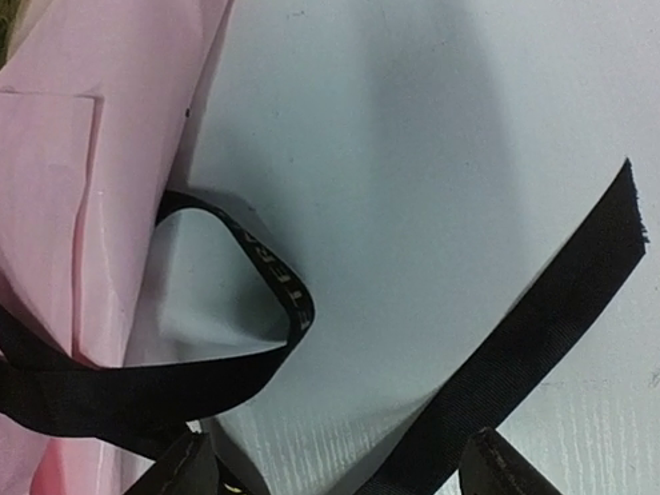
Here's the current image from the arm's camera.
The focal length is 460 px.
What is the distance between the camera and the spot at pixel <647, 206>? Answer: 13.2 cm
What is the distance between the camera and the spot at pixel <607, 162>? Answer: 13.5 cm
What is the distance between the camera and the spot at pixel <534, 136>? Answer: 14.2 cm
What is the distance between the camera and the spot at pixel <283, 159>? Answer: 16.4 cm
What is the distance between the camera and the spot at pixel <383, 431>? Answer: 15.6 cm
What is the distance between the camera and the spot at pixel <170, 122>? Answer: 15.4 cm
